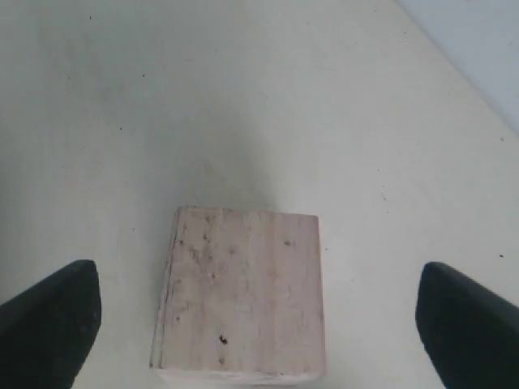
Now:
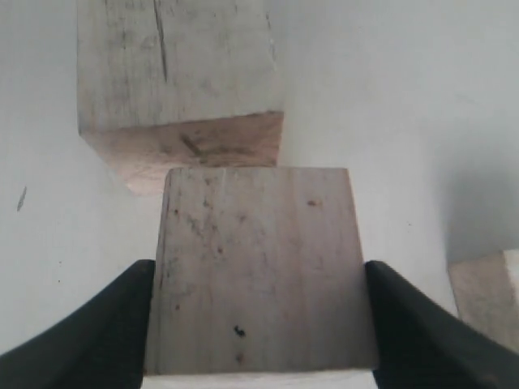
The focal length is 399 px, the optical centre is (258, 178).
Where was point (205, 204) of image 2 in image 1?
moved
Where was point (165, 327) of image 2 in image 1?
moved
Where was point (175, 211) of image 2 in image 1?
moved
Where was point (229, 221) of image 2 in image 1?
moved
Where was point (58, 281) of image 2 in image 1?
out of view
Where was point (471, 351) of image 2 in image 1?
on the gripper
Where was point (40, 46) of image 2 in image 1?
out of view
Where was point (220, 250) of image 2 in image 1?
moved
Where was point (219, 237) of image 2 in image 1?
moved
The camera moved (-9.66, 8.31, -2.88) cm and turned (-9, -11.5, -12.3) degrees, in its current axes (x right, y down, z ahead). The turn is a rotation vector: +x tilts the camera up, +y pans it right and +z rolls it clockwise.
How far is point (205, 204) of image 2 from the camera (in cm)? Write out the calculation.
Same point in image 1: it moved, so can't triangulate
Depth by eye: about 11.2 cm
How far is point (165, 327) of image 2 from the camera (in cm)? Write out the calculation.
Same point in image 1: it moved, so can't triangulate
Depth by eye: about 9.6 cm
